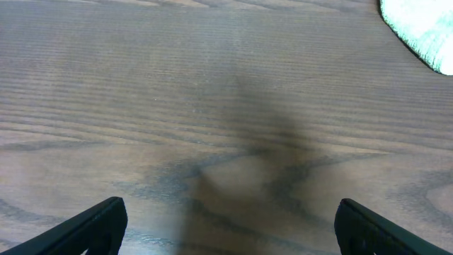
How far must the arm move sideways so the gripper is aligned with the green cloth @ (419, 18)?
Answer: Best guess: 22.2 centimeters right.
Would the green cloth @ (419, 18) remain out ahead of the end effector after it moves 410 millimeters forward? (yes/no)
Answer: no
